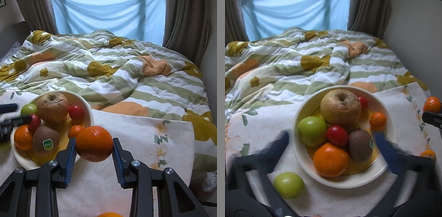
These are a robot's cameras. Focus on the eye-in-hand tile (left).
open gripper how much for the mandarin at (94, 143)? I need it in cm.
Around 3.5 centimetres, I'd say.

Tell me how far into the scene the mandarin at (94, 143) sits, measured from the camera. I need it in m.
Roughly 0.098 metres.

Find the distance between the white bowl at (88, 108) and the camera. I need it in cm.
Depth: 23.8 centimetres.

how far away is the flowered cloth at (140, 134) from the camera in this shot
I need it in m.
0.230 metres.

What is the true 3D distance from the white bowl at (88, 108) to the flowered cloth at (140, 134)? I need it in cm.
It comes to 12.4 centimetres.

